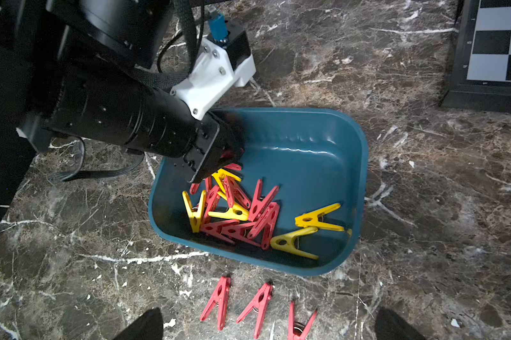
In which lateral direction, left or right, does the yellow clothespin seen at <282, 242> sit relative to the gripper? Right
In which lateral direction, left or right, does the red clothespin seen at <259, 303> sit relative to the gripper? Left
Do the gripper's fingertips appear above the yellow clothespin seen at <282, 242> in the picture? No
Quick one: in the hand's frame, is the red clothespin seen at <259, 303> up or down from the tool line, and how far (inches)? 5.0 in down
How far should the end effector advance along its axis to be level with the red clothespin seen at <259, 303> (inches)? About 4.2 in
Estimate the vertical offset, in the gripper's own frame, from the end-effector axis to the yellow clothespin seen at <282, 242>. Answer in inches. 3.0 in down
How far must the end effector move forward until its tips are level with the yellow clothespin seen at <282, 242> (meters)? About 0.147 m
